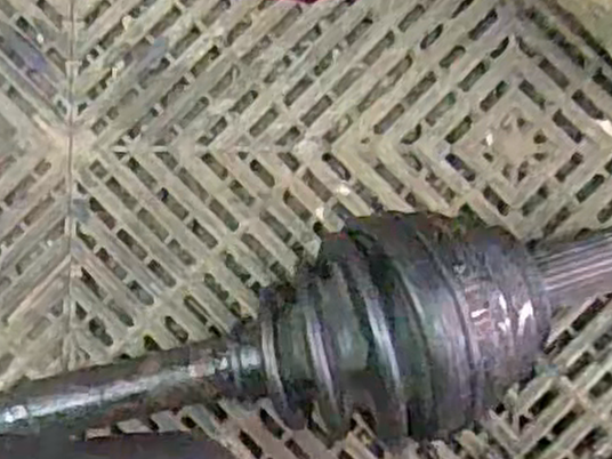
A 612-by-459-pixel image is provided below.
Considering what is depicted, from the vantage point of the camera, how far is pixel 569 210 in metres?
0.404

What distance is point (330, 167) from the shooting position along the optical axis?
40.0 centimetres

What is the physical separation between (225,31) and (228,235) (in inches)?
3.68

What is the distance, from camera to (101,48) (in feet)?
1.296

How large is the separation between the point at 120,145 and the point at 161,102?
27mm

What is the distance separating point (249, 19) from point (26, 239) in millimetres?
143

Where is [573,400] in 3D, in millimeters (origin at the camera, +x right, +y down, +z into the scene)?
(117, 75, 397)

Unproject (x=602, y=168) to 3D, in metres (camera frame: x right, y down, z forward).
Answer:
(0.131, -0.027, 0.403)

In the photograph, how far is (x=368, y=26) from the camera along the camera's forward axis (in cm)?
40.1

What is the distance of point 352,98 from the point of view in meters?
0.401

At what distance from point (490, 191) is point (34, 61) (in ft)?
0.707

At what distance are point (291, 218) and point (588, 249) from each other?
0.125 metres

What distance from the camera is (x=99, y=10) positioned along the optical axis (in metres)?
0.394

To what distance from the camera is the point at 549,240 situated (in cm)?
40.6

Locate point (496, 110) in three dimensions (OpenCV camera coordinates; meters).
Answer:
(0.085, -0.054, 0.403)

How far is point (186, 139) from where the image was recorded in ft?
1.298

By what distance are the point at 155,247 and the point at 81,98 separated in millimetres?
76

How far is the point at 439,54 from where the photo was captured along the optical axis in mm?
402
